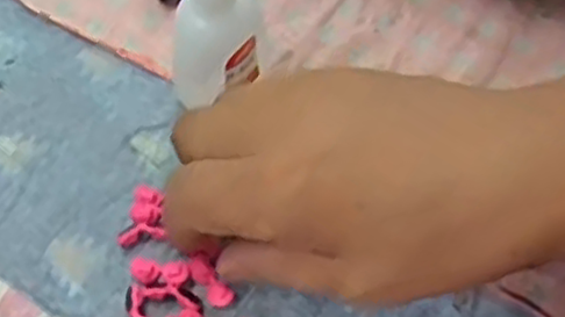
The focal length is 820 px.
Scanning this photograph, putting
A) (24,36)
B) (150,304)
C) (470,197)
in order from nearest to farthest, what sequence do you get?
(470,197)
(150,304)
(24,36)

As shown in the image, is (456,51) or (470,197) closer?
(470,197)

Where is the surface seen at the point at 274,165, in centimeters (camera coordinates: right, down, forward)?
(-0.3, 0.2, 25.6)

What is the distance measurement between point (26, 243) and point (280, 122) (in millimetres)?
135

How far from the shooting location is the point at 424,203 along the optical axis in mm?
246

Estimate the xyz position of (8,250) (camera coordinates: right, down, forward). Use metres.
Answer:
(-0.114, 0.038, 0.331)

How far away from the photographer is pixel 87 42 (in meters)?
0.38

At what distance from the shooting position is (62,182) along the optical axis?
13.55 inches

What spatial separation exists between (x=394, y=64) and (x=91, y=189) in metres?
0.15

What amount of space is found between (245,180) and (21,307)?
12.4cm

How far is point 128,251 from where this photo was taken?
0.33 metres

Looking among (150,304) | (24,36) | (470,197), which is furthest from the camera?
(24,36)

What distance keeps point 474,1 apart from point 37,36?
0.21 meters

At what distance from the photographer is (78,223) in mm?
338

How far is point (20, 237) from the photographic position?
0.33 metres

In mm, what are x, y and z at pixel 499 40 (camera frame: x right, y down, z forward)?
(101, -55, 396)

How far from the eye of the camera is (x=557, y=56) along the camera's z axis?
1.279 feet

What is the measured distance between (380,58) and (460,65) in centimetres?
3.7

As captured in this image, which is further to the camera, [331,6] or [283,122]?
[331,6]

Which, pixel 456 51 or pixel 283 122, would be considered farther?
pixel 456 51

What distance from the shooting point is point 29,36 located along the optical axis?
377 millimetres

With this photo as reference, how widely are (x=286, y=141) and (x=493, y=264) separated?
0.07m

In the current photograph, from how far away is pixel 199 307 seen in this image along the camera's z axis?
12.70 inches
